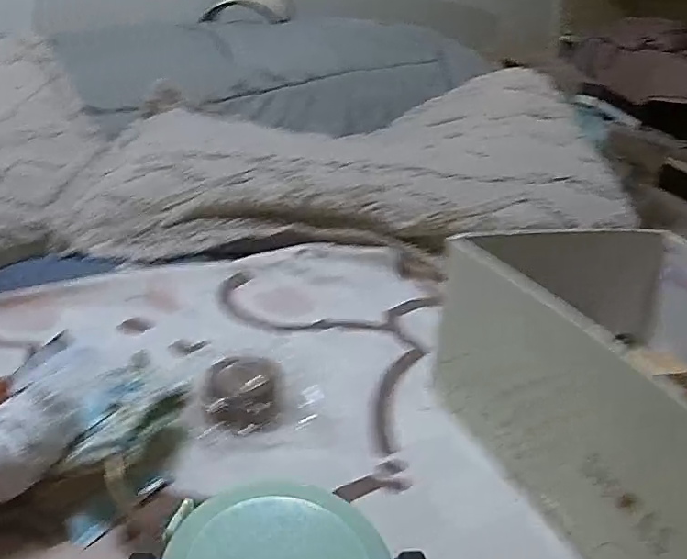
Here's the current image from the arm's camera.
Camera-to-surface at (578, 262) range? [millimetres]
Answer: Roughly 420 mm from the viewpoint.
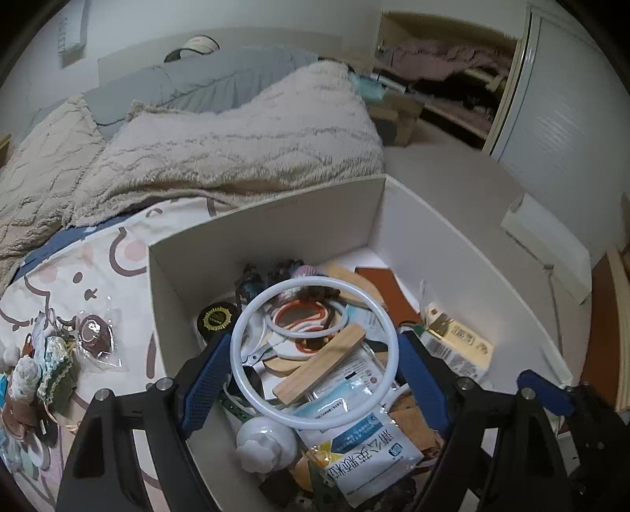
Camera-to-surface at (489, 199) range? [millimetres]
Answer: Roughly 530 mm from the viewpoint.
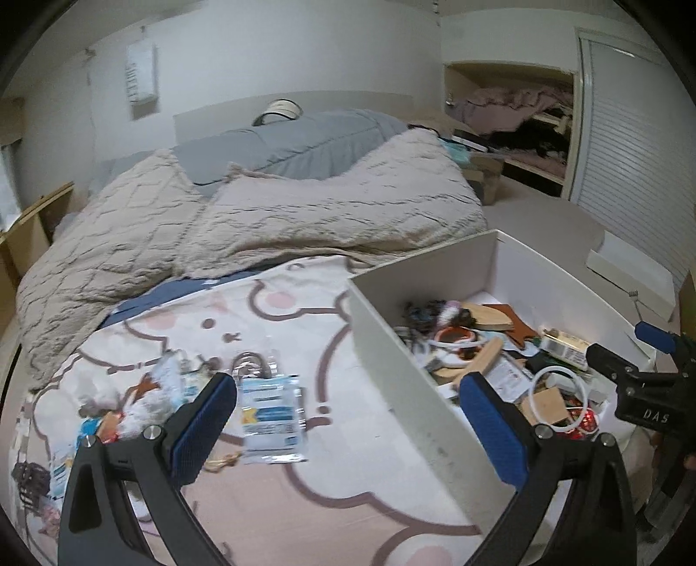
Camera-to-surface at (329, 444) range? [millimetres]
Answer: Roughly 245 mm from the viewpoint.
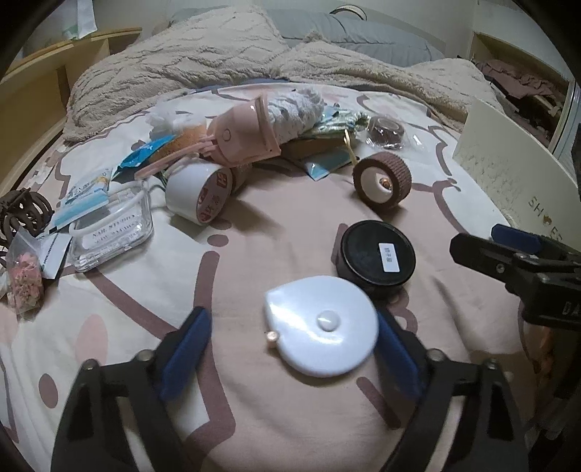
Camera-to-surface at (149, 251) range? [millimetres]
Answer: Roughly 127 mm from the viewpoint.
